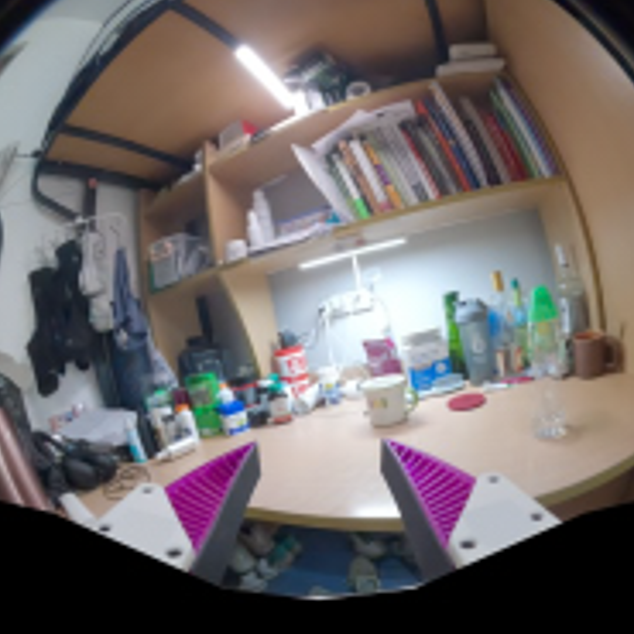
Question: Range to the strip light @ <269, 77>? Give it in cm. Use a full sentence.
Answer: The strip light @ <269, 77> sits 58.8 centimeters from the camera.

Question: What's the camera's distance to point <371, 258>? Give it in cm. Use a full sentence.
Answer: The distance between the camera and point <371, 258> comes out to 104.1 centimeters.

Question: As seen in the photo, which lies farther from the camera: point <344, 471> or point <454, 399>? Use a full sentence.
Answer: Measured from the camera, the farther of point <344, 471> and point <454, 399> is point <454, 399>.

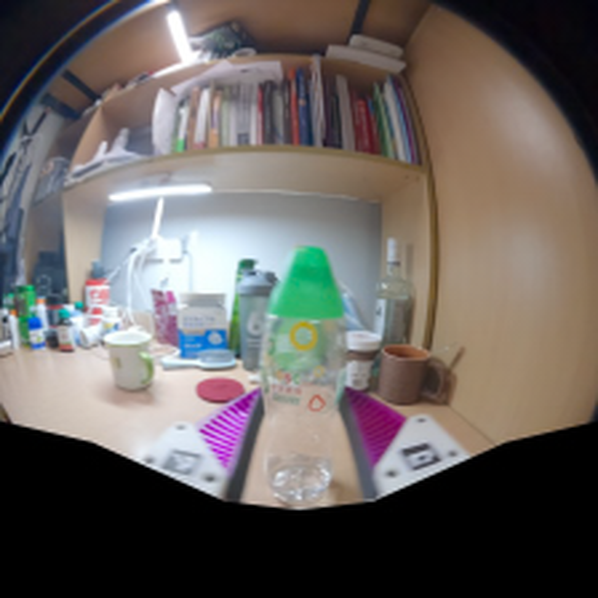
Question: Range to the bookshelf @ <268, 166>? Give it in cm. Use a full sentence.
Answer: The bookshelf @ <268, 166> sits 44.1 centimeters from the camera.

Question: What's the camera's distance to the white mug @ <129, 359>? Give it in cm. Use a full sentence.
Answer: The distance between the camera and the white mug @ <129, 359> comes out to 30.4 centimeters.

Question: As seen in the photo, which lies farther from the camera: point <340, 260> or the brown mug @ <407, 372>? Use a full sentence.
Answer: Measured from the camera, the farther of point <340, 260> and the brown mug @ <407, 372> is point <340, 260>.

